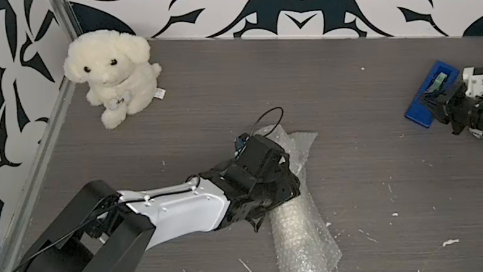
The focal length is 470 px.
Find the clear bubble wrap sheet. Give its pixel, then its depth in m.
(307, 250), 0.829 m
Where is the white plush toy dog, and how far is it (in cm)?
(116, 70), 94.6 cm
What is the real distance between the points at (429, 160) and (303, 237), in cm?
34.6
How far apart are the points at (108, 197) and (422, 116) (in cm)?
74.9
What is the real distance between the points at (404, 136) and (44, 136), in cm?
84.1
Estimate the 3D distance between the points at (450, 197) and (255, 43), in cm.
61.7
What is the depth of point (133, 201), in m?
0.51
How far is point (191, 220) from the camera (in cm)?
58.6
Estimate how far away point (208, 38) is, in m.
1.26
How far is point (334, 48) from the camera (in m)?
1.25
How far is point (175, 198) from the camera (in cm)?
58.1
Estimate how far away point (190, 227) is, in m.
0.59
